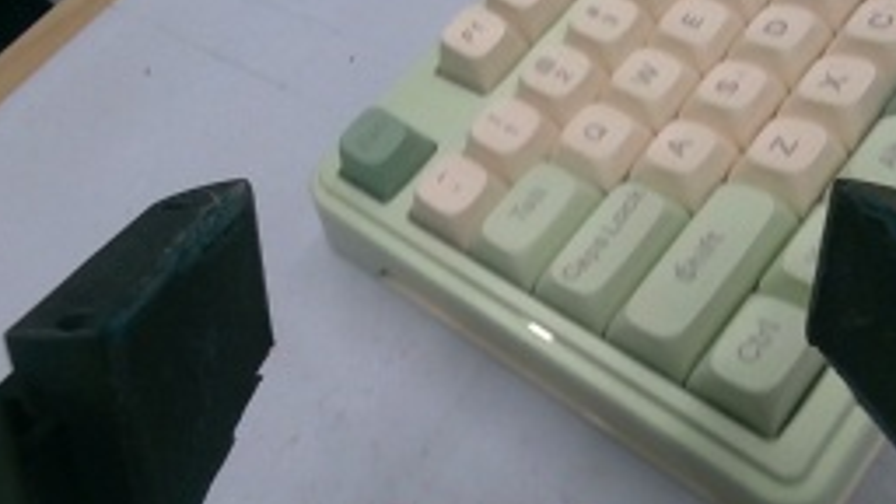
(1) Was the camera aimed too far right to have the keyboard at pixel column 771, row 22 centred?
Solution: No
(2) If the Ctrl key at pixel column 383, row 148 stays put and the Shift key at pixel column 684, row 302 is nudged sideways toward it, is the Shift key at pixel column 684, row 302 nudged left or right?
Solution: Left
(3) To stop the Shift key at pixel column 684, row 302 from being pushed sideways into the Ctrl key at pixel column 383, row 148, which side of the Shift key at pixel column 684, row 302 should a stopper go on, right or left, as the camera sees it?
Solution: Left
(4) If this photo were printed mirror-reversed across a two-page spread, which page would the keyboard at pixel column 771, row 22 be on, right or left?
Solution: Left
